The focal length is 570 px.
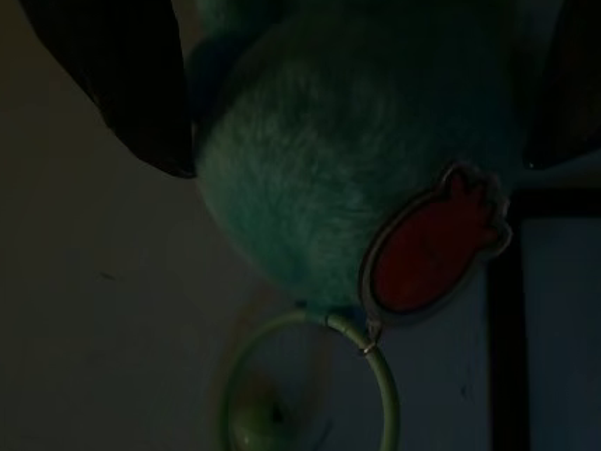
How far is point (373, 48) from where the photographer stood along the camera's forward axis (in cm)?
9.1

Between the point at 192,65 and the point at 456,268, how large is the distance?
0.191 feet

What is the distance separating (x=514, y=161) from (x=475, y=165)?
14 millimetres

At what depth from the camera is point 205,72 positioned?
0.329 feet

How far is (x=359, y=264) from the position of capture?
105 millimetres

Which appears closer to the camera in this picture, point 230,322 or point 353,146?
point 353,146

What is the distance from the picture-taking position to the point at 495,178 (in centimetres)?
9.5

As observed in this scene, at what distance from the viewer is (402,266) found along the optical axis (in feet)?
0.327

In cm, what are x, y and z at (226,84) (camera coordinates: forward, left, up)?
(9.9, 1.3, 2.5)

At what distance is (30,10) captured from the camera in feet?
0.232

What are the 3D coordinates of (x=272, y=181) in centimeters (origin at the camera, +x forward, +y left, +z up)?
(10.0, 0.5, 0.8)

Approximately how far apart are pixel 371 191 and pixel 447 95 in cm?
2.2

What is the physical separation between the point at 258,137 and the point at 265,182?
0.013 m

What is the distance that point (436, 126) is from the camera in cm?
9.0

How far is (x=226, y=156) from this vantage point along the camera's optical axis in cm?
10.6

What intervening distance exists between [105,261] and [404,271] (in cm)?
7.0

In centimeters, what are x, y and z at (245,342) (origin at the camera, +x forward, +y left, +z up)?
(12.0, 1.1, -2.5)

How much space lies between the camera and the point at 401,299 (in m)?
0.102

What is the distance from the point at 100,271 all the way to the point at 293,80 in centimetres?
7.0
